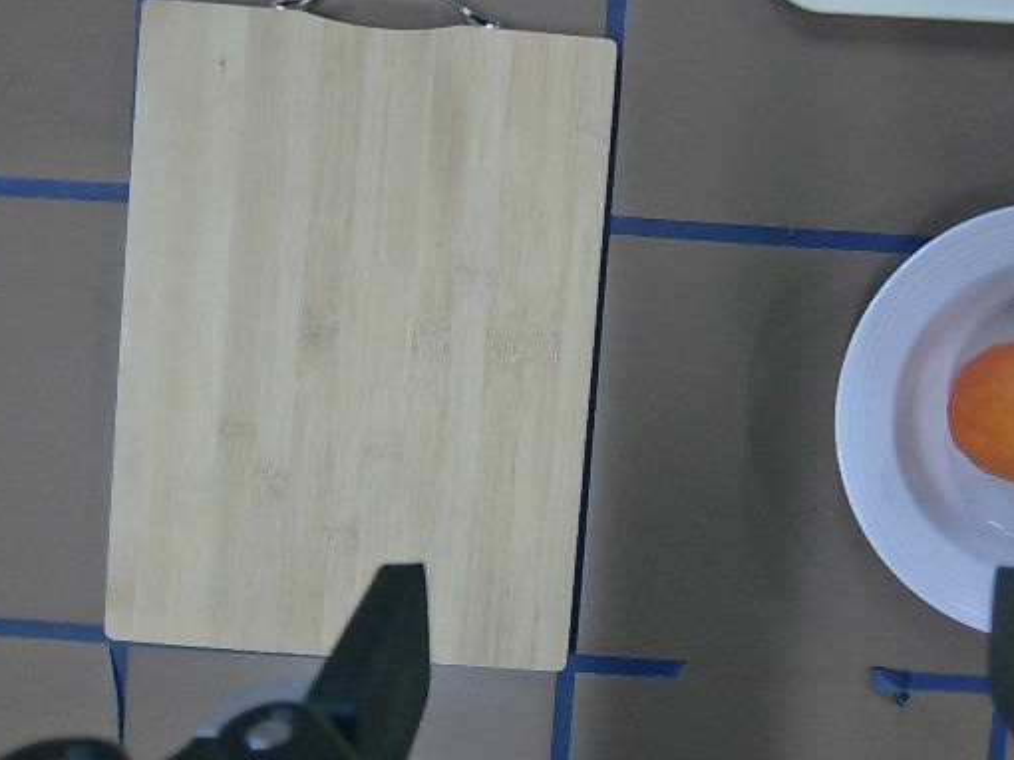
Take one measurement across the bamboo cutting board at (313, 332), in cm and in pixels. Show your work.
Real span ≈ 24.2 cm
Opposite edges: (124, 319), (590, 352)
Span in the image = √((590 − 124)² + (352 − 319)²) = 467 px
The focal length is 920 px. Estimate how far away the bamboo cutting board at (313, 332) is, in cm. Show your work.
Distance = focal length × real span / span in the image = 920 × 24.2 / 467 = 47.7 cm
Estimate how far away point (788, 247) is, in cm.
49.2
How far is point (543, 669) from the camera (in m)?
0.487
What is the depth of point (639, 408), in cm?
49.3
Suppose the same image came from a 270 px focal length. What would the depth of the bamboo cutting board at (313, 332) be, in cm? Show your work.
Distance = focal length × real span / span in the image = 270 × 24.2 / 467 = 14.0 cm
